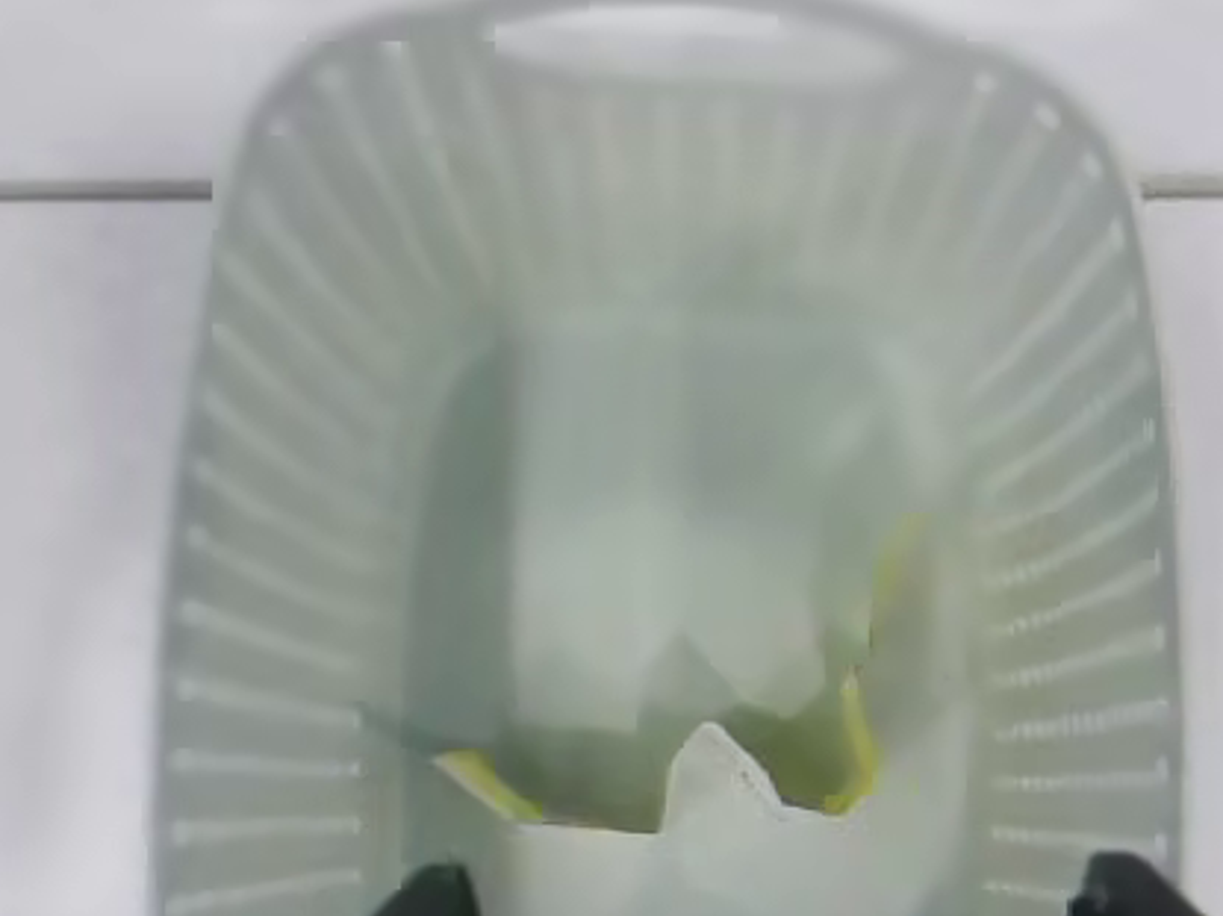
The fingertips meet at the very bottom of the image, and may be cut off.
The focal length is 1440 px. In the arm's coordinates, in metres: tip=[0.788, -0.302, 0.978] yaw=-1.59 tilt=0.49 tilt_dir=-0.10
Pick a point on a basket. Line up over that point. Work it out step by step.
Basket: pixel (281, 684)
Going straight down, the gripper lands at: (711, 773)
Error right in the picture ≈ -0.078 m
Error up in the picture ≈ 0.019 m
Picture right, in the arm's axes = (cos(yaw), sin(yaw)) = (cos(-1.59), sin(-1.59)) = (-0.019, -1.000)
Picture up, in the arm's axes = (-sin(yaw), cos(yaw)) = (1.000, -0.019)
Move = error right × picture right + error up × picture up = -0.078 × (-0.019, -1.000) + 0.019 × (1.000, -0.019) = (0.020, 0.078) m
Target = tip + move = (0.788, -0.302) + (0.020, 0.078) = (0.808, -0.224) m
Length of the move = √(0.020² + 0.078²) = 0.081 m
Lined up to begin with (within 0.02 m)? 0.081 ≥ 0.02, so no
